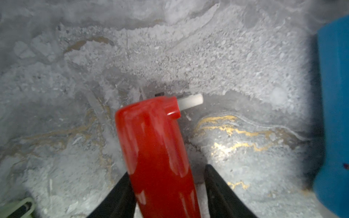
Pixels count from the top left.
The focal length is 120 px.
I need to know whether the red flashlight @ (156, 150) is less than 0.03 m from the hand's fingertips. No.
